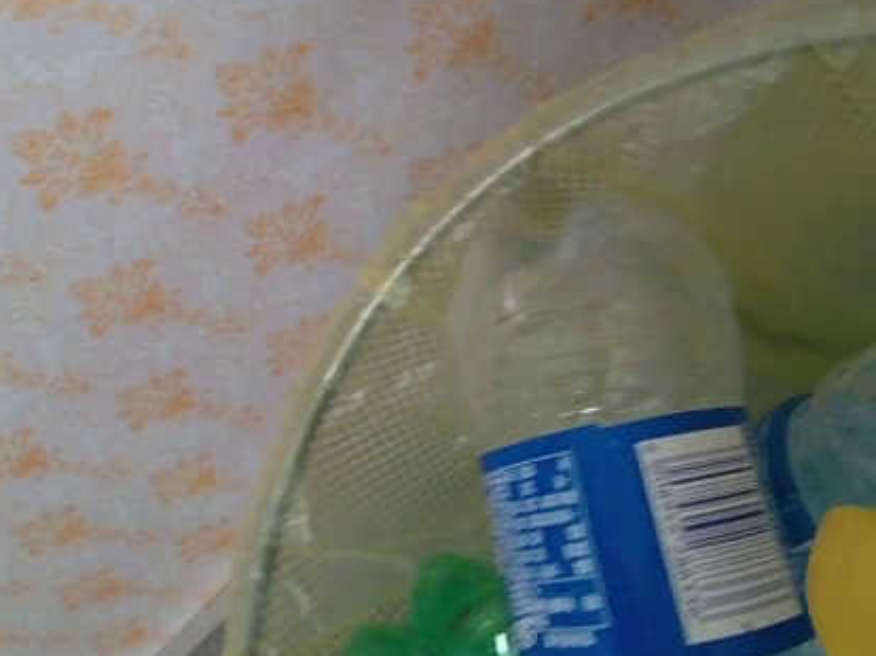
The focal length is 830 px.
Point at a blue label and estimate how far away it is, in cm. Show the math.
Pixel: (635, 536)
Edge pixels: (503, 574), (776, 524)
Span in the image = √((776 - 503)² + (574 - 524)²) = 278 px
Physical span ≈ 5.0 cm
Distance = focal length × physical span / span in the image = 830 × 5.0 / 278 = 14.9 cm
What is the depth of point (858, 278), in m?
0.22
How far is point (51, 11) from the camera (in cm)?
32.3
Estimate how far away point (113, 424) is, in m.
0.51
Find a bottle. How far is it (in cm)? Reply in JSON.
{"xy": [661, 623], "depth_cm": 13.6}
